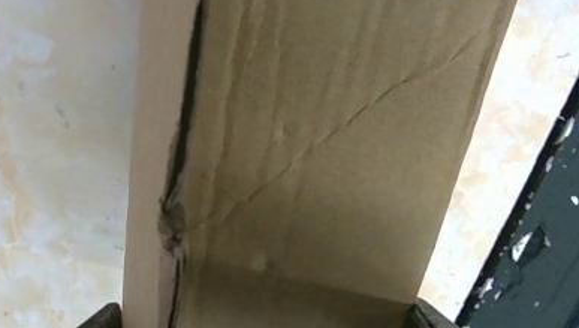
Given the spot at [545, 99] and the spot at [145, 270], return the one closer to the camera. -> The spot at [145, 270].
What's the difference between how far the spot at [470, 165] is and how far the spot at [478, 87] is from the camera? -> 21.4 cm.
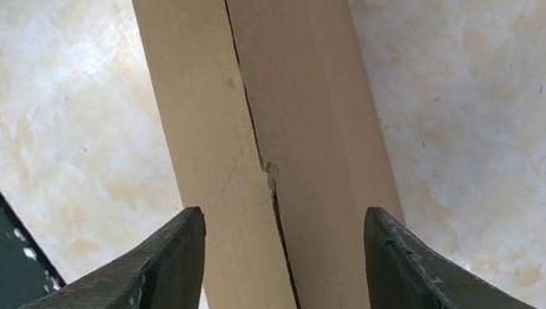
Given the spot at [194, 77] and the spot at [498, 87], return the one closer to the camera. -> The spot at [194, 77].
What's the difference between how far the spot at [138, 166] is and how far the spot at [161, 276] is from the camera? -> 30.2 cm.
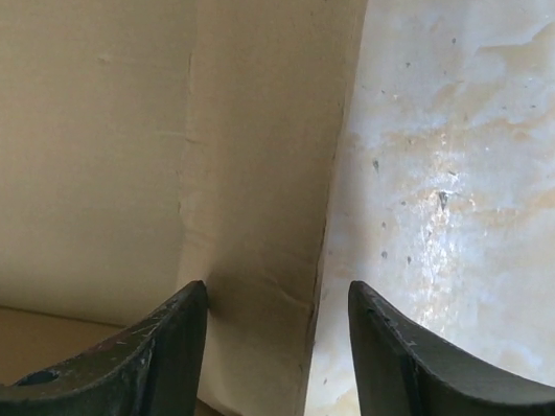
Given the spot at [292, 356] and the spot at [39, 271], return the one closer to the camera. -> The spot at [292, 356].
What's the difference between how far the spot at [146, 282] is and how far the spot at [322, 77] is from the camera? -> 4.8 cm.
